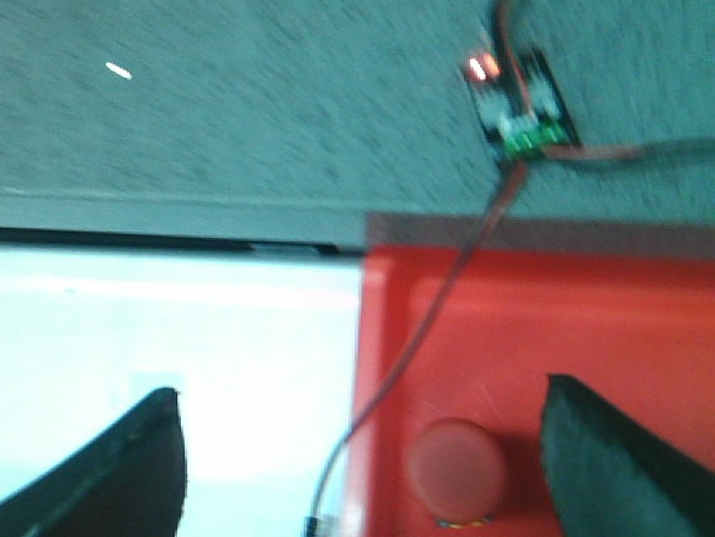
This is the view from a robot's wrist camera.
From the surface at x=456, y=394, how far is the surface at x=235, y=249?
Estimated: 14.8 cm.
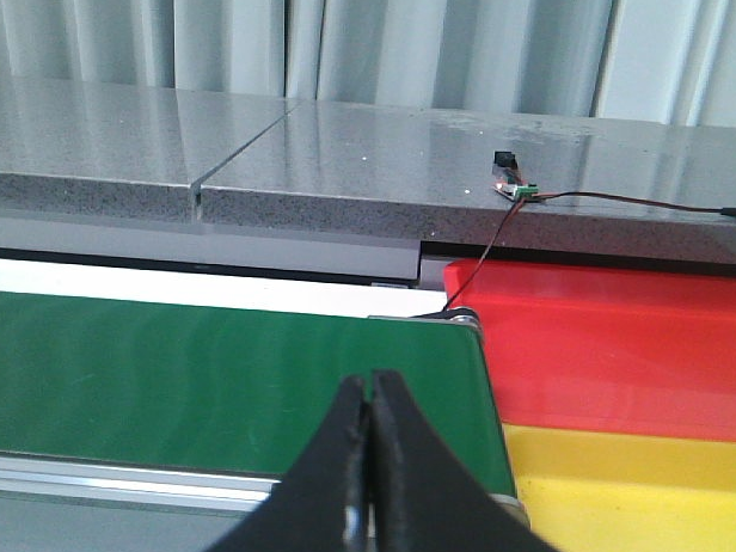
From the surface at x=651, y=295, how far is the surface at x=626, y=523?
Estimated: 29.9 cm.
